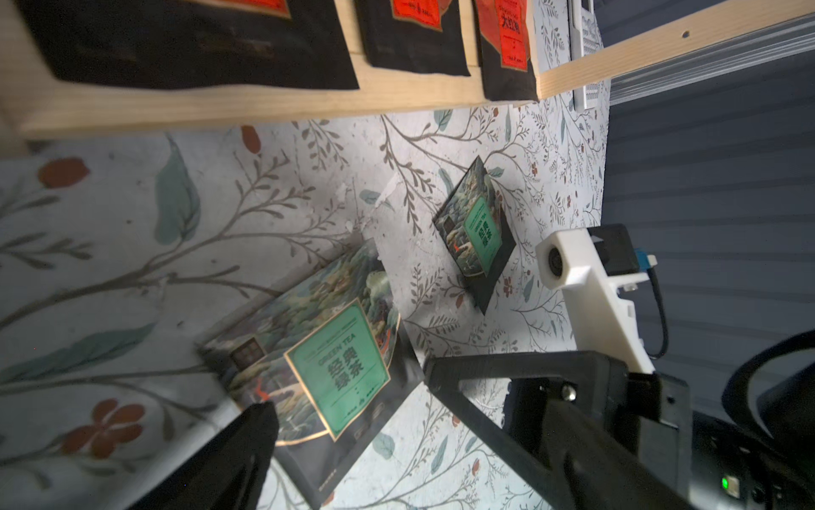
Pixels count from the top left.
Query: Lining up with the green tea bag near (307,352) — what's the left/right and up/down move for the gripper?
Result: Left: 4.2 centimetres; up: 0.0 centimetres.
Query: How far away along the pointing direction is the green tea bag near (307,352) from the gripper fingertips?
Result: 2.7 centimetres.
